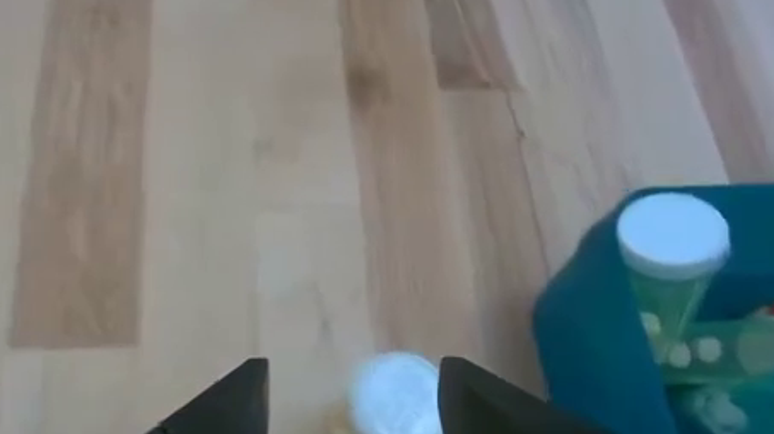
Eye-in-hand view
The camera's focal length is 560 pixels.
the white cap located at (670,228) left-right offset from the gripper axis = Right by 0.093 metres
tool-frame up/down offset to the white cap located at (670,228) = Up by 0.016 metres
the white cap located at (670,228) offset from the fingertips along pointing direction = 0.056 metres
